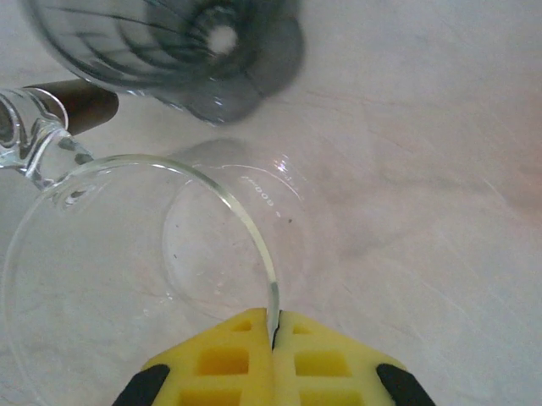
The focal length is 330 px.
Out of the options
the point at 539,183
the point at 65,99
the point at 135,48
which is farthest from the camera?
the point at 539,183

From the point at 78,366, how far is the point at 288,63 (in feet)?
0.756

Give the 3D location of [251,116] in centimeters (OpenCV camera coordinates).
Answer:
(-0.9, -5.0, 18.8)

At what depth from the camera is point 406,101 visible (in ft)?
0.570

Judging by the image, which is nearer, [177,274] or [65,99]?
[65,99]

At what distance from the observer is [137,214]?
203mm

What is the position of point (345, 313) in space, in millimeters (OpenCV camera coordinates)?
(43, 61, 185)

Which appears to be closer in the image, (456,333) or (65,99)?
(65,99)

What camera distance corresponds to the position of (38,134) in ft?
0.336

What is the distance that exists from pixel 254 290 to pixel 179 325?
53 millimetres

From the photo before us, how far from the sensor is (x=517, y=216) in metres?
0.167

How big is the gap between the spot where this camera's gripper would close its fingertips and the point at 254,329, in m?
0.015

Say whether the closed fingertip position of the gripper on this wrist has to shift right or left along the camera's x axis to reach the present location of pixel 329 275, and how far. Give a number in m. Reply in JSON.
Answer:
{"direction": "right", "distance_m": 0.033}

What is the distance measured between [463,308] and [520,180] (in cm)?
7.2

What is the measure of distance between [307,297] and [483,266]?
93mm

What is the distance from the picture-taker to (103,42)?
132 mm

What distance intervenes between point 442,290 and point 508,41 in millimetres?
130

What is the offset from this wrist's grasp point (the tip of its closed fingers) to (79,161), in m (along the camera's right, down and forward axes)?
(-0.066, -0.050, 0.021)

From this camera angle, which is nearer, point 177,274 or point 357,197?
point 357,197

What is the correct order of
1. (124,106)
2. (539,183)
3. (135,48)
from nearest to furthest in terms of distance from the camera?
(135,48)
(539,183)
(124,106)

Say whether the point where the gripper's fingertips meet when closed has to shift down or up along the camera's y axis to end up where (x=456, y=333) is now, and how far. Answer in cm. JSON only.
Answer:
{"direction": "down", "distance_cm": 3.4}

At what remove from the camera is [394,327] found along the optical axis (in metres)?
0.180

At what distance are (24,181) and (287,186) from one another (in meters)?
0.173

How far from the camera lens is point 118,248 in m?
0.206

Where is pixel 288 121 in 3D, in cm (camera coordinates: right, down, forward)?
(1.2, -4.6, 18.5)

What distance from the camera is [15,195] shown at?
21.7 cm

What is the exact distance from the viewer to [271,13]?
0.176 metres
